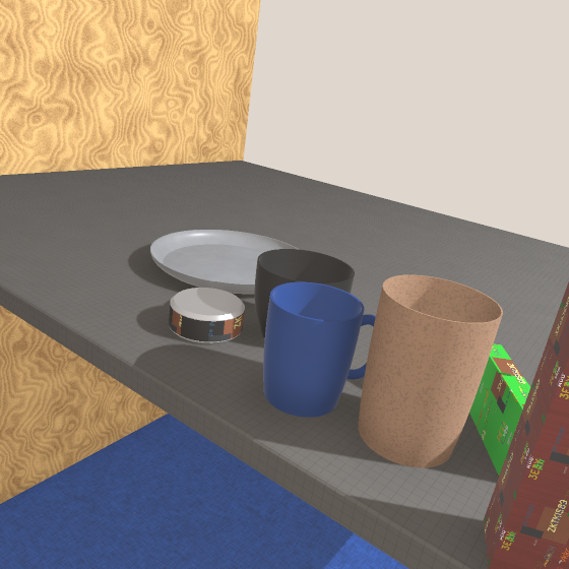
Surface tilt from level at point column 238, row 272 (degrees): 0
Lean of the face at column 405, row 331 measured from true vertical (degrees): 0
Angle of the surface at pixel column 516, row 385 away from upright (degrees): 90
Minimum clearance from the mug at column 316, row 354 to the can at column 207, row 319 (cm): 8
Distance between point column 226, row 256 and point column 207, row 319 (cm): 28
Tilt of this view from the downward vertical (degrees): 69
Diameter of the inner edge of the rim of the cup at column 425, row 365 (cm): 9
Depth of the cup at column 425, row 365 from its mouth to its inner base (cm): 13
